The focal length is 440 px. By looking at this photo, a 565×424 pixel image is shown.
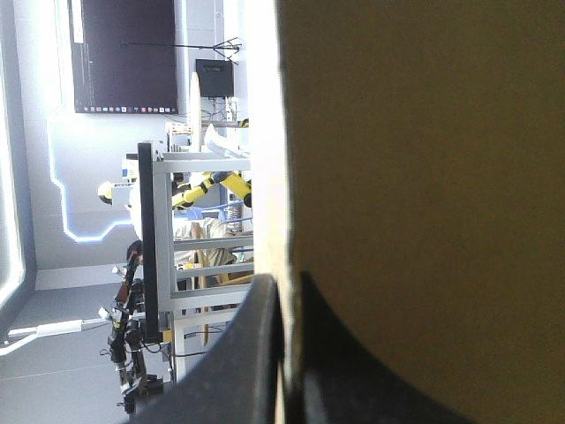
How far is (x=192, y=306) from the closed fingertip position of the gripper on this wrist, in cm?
170.6

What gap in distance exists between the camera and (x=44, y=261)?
5405mm

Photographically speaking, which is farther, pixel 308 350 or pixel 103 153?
pixel 103 153

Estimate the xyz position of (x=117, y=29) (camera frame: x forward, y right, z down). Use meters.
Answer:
(4.867, -1.780, -1.775)

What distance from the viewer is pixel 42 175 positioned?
5.167m

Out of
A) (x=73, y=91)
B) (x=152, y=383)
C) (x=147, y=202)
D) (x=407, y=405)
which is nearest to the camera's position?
(x=407, y=405)

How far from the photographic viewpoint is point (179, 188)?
10.421 ft

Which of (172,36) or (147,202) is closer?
(147,202)

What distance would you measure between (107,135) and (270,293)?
550.0 cm

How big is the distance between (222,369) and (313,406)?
0.059ft

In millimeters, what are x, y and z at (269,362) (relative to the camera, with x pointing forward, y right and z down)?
(78, -2, 31)

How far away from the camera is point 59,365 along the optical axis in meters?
3.764

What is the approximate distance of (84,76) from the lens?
4908 mm

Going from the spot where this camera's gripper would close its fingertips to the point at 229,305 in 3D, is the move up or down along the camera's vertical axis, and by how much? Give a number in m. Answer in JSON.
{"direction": "down", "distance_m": 0.477}

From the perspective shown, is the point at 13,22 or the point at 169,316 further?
the point at 13,22

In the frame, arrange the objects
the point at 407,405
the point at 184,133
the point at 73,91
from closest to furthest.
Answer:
the point at 407,405
the point at 184,133
the point at 73,91

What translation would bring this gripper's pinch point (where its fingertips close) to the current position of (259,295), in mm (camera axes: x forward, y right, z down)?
(-19, -6, -7)

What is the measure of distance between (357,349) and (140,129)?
545.8 cm

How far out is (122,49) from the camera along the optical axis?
4.919m

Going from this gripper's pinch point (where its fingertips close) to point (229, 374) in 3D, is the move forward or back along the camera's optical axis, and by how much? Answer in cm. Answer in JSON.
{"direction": "back", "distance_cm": 4.8}

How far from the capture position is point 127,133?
17.081ft

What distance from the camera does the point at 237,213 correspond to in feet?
13.544

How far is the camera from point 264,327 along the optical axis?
0.088m

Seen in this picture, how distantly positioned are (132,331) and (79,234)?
401.7 centimetres

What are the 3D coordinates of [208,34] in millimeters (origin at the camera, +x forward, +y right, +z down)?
(5051, -808, -1799)

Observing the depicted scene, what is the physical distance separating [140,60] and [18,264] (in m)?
2.715

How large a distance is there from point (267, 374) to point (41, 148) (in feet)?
18.872
